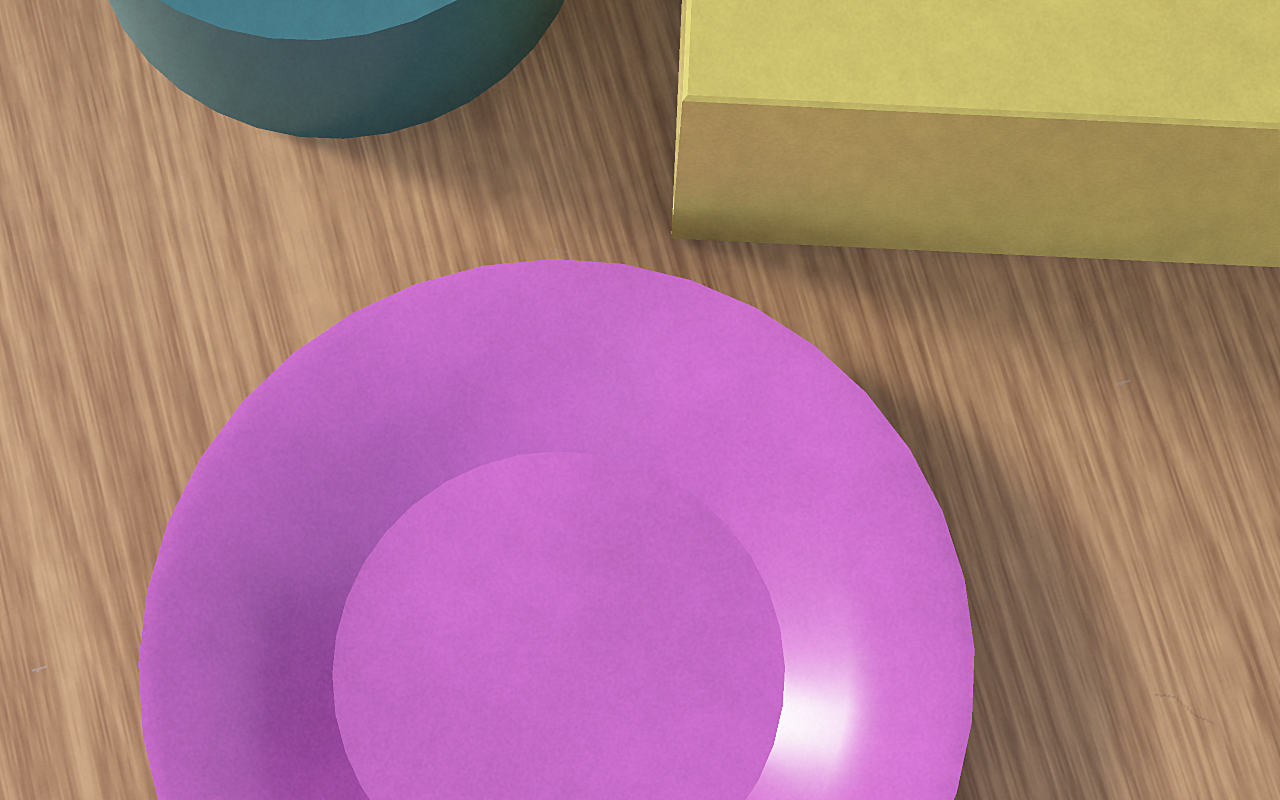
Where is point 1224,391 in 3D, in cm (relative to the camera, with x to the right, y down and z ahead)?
(11.0, -0.2, 49.7)

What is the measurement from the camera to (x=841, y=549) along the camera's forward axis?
1.563 feet

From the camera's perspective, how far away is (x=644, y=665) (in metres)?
0.48

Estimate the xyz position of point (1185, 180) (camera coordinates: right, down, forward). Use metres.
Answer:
(0.095, -0.038, 0.460)

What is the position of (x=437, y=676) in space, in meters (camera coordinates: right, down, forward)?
(-0.036, 0.050, 0.477)

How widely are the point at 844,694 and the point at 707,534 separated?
39 millimetres

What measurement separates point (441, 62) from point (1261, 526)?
174 mm

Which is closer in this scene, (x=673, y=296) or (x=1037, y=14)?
(x=1037, y=14)

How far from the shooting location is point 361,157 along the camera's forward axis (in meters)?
0.51

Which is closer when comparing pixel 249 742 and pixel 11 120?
pixel 249 742

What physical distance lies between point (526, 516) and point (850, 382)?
6.4cm

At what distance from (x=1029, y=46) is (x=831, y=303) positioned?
0.08 metres

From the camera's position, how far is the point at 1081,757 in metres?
0.48

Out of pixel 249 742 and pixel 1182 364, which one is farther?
pixel 1182 364

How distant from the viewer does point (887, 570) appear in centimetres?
47.2

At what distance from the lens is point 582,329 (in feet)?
1.58

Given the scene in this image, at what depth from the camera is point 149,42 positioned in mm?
496

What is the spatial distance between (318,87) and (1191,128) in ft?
0.51

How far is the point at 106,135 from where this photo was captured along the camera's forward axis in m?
0.51

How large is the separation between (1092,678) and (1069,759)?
1.6 cm

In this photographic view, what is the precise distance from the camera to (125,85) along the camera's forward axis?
51.0 centimetres
